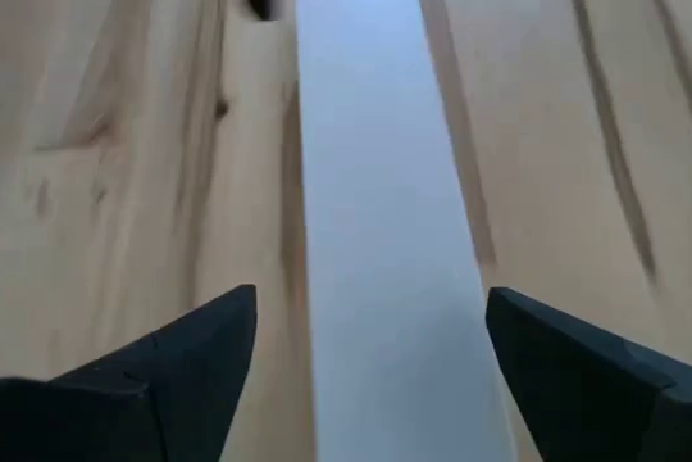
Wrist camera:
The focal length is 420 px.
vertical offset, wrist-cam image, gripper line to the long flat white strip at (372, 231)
up by 0.6 cm
